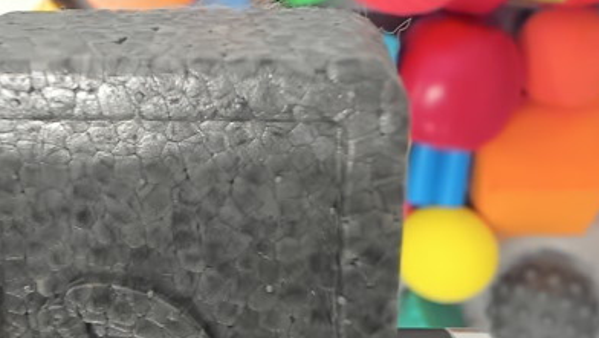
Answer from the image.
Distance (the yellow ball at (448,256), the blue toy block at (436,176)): 4.9 centimetres.
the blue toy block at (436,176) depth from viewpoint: 47.4 centimetres.
